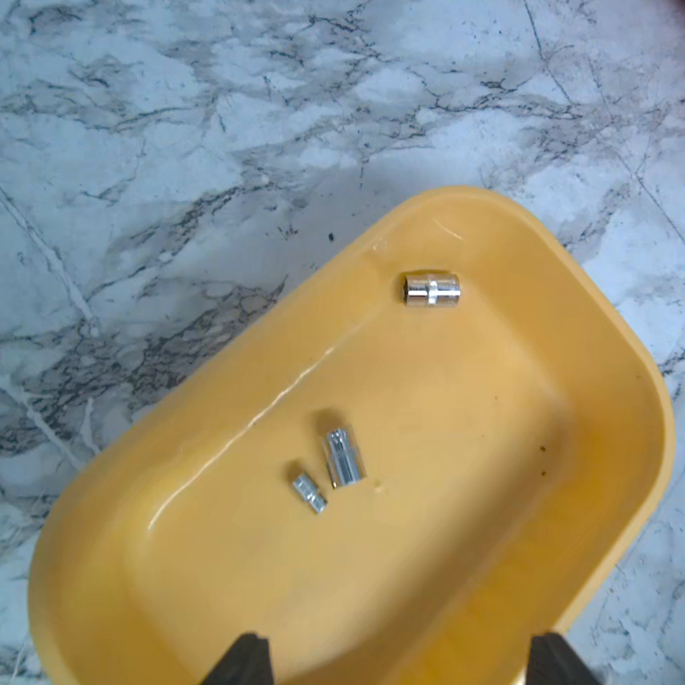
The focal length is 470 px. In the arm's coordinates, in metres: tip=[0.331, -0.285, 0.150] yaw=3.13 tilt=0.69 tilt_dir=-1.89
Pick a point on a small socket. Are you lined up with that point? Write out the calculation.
Small socket: pixel (304, 483)
Where the gripper would land, going straight down: (320, 554)
Offset right in the picture ≈ -0.009 m
Offset up in the picture ≈ 0.032 m
Picture right, in the arm's axes = (cos(yaw), sin(yaw)) = (cos(3.13), sin(3.13)) = (-1.000, 0.012)
Picture up, in the arm's axes = (-sin(yaw), cos(yaw)) = (-0.012, -1.000)
Move = offset right · picture right + offset up · picture up = -0.009 · (-1.000, 0.012) + 0.032 · (-0.012, -1.000) = (0.009, -0.032) m
Goal = tip + move = (0.331, -0.285) + (0.009, -0.032) = (0.340, -0.317) m
Length of the move = √(0.009² + (-0.032)²) = 0.033 m
Lined up (within 0.02 m)? 0.033 ≥ 0.02, so no
